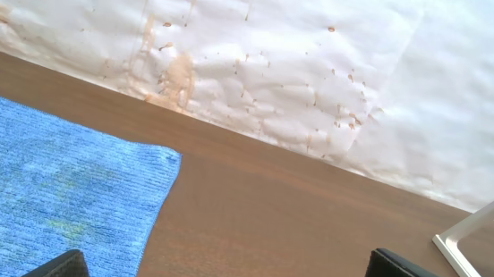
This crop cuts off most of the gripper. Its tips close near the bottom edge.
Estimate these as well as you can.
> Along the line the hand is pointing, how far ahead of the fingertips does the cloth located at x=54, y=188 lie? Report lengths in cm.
19.1 cm.
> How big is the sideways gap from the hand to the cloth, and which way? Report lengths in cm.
Left 19.8 cm.
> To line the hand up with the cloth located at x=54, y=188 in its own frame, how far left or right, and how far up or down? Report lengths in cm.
Left 19.8 cm / down 9.7 cm.
